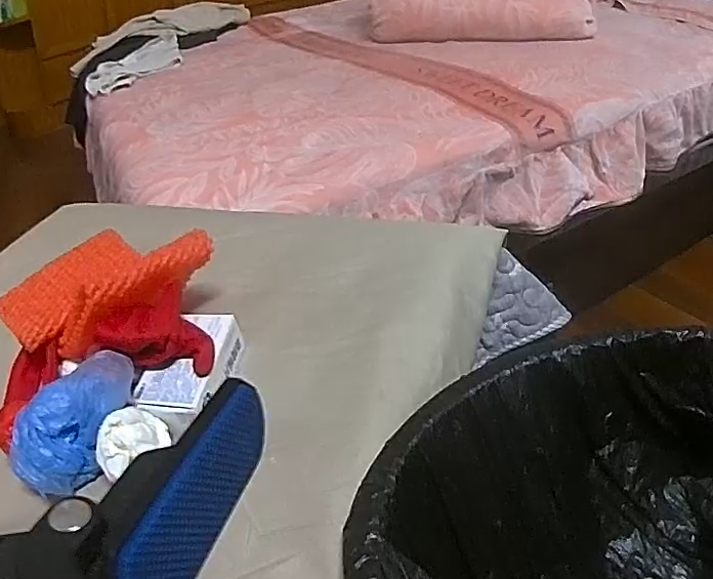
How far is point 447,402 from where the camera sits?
40.0cm

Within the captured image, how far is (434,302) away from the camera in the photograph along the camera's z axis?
1.736 feet

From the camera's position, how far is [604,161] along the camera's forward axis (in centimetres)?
110.0

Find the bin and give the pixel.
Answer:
[620, 577]

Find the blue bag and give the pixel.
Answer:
[55, 433]

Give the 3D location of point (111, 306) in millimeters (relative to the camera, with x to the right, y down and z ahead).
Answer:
(-179, 17, 433)

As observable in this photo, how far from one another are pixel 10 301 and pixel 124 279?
4.45 inches

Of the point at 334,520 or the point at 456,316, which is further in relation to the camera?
the point at 456,316

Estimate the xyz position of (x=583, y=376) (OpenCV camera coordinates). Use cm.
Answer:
(15.7, 6.4, 42.1)

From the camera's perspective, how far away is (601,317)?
1.224 metres

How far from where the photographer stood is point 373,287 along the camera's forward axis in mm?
555

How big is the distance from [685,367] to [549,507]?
14.1 cm

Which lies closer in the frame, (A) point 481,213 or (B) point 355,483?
(B) point 355,483

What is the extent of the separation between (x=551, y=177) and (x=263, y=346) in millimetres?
724

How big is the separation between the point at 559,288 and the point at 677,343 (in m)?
0.781

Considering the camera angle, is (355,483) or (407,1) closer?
(355,483)

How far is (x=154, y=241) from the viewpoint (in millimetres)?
685

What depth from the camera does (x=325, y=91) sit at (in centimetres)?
124.0

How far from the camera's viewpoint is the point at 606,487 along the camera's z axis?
1.418 ft
